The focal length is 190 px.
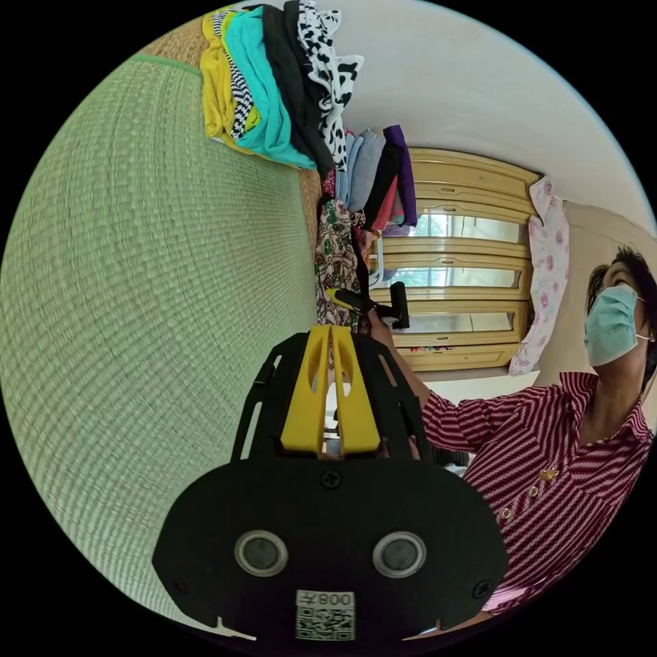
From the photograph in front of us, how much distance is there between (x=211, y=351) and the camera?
0.179 m

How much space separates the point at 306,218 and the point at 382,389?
524mm

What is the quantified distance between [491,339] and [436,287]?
0.784 meters

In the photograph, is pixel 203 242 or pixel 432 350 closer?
pixel 203 242

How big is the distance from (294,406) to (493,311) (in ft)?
6.323

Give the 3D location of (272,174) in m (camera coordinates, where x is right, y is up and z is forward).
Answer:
(-0.111, 0.302, 0.278)

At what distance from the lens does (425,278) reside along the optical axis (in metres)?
1.325

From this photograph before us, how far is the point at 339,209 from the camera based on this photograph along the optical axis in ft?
1.827

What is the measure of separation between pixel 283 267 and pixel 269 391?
31.9cm

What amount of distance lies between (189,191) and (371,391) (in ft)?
0.776

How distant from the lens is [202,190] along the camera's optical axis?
144 millimetres

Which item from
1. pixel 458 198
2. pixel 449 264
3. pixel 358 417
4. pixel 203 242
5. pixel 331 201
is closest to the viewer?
pixel 358 417

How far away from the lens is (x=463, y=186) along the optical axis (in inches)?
33.76

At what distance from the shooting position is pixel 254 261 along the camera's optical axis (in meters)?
0.256

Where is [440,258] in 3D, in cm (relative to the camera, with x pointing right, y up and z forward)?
(80.2, 55.8, 120.8)

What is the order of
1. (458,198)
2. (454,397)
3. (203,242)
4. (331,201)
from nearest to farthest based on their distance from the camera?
(203,242), (331,201), (458,198), (454,397)

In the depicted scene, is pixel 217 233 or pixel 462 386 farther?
pixel 462 386

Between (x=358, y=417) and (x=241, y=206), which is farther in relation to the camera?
(x=241, y=206)

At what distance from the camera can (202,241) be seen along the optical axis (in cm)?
16.0

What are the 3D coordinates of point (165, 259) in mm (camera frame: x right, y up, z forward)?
(-142, 64, 120)

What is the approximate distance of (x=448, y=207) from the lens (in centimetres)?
97.4

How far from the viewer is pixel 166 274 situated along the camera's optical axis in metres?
0.124

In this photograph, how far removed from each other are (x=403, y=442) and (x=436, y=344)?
168.7 centimetres
